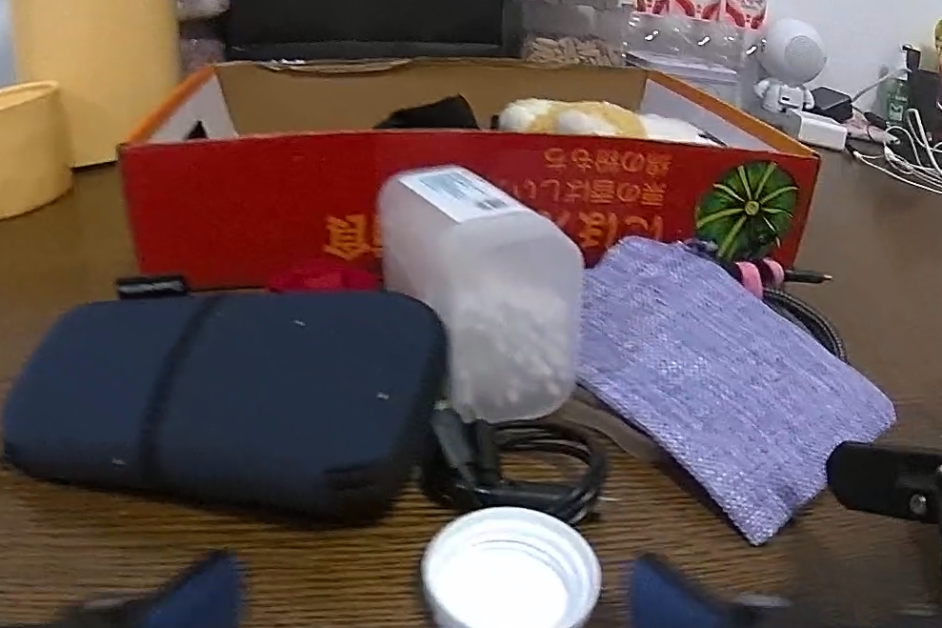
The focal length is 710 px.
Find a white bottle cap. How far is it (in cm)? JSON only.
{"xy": [511, 581], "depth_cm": 16.4}
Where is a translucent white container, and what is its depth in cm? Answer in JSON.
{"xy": [491, 263], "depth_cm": 20.5}
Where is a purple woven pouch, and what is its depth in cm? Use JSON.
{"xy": [691, 357], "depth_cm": 23.8}
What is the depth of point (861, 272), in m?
0.364
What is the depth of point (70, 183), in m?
0.437
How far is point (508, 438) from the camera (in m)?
0.217
